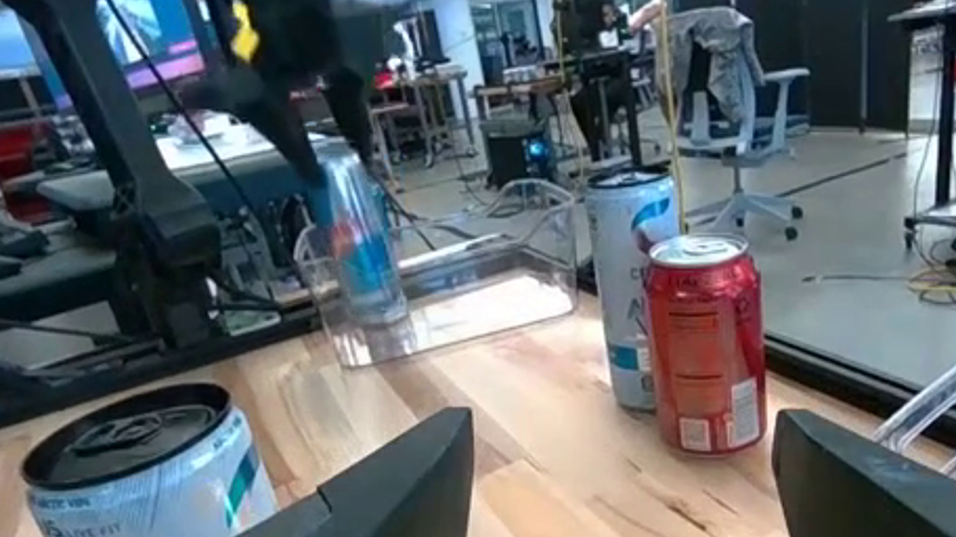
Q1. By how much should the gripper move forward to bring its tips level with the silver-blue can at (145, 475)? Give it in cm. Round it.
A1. About 6 cm, forward only.

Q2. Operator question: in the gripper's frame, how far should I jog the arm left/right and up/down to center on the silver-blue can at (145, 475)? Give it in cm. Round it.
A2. The gripper should go 12 cm left and 4 cm down.

